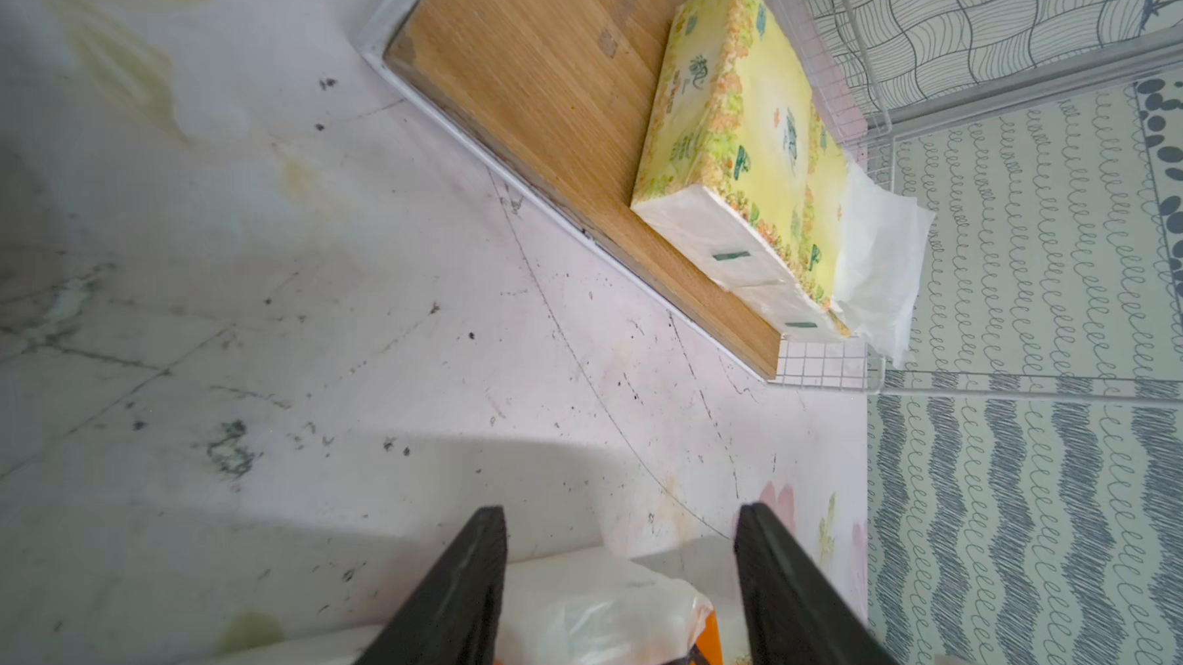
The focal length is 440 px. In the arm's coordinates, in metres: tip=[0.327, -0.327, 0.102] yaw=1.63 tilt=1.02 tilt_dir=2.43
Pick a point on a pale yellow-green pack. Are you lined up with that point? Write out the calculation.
Pale yellow-green pack: at (724, 166)
Spot straight below the gripper: (436, 473)
Error right in the picture ~ 0.080 m
Error up in the picture ~ 0.110 m
Picture right, in the arm's axes = (cos(yaw), sin(yaw)) = (cos(1.63), sin(1.63)) = (-0.059, 0.998)
Picture up, in the arm's axes = (-sin(yaw), cos(yaw)) = (-0.998, -0.059)
Move = error right * picture right + error up * picture up = 0.080 * (-0.059, 0.998) + 0.110 * (-0.998, -0.059) = (-0.115, 0.073) m
Goal = tip + move = (0.327, -0.327) + (-0.115, 0.073) = (0.212, -0.254) m
Length of the move = sqrt((-0.115)**2 + 0.073**2) = 0.136 m
Lined up (within 0.02 m)? 0.136 >= 0.02, so no
